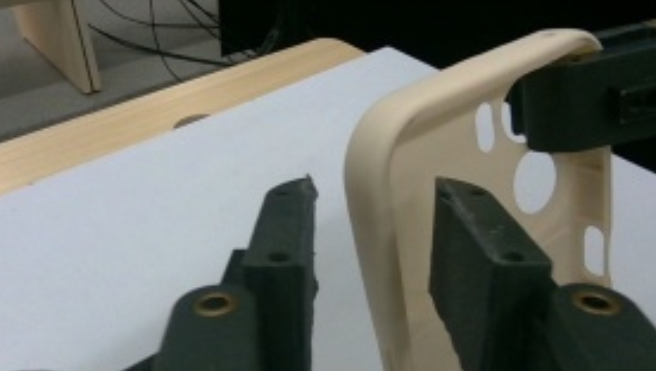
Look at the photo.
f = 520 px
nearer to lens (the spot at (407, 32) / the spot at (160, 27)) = The spot at (407, 32).
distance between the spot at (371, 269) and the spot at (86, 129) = 17.2 inches.
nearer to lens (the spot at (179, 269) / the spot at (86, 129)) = The spot at (179, 269).
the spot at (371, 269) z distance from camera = 4.0 inches.
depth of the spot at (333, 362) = 11.1 inches.
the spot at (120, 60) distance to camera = 74.9 inches.
